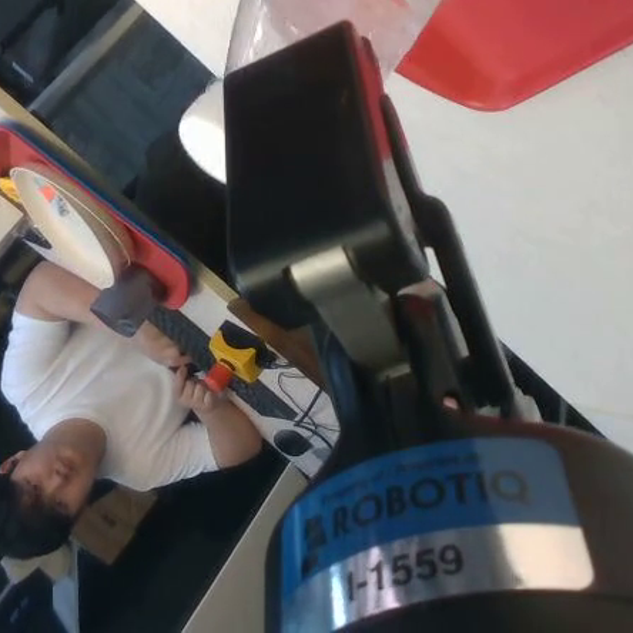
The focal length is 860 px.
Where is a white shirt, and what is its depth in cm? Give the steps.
Pixel: (69, 369)
Edge pixels: (7, 347), (216, 465)
Size in pixels = √((216 - 7)² + (465 - 347)²) = 240 px
Actual size ≈ 53.4 cm
Distance from the camera = focal length × actual size / size in pixels = 860 × 53.4 / 240 = 191.3 cm
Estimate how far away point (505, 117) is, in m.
0.548
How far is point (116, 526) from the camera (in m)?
3.359
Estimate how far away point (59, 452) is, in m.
1.907
